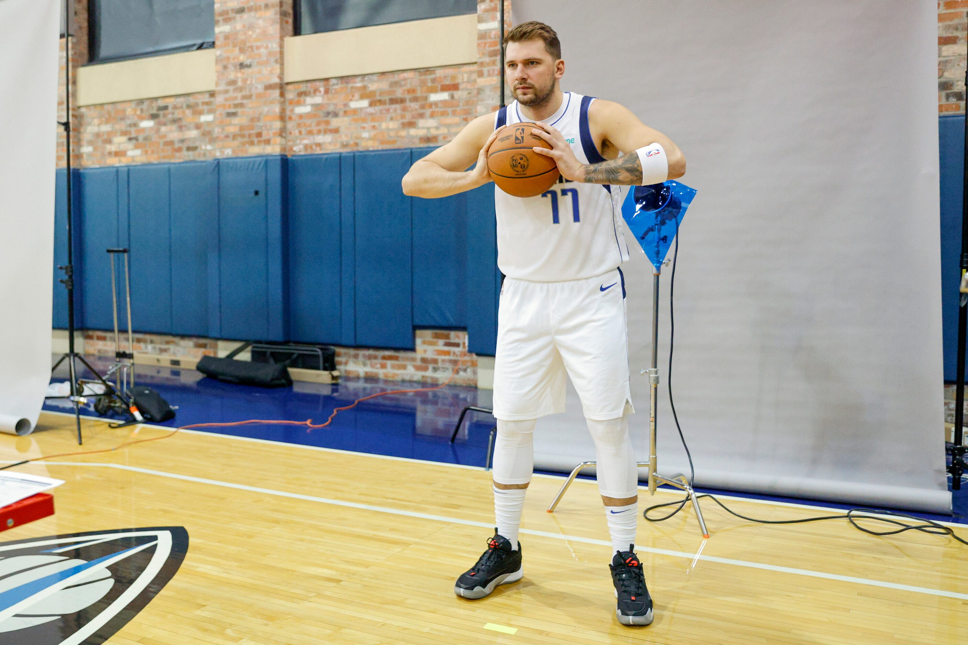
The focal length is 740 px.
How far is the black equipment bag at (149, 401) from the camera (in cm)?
478.1
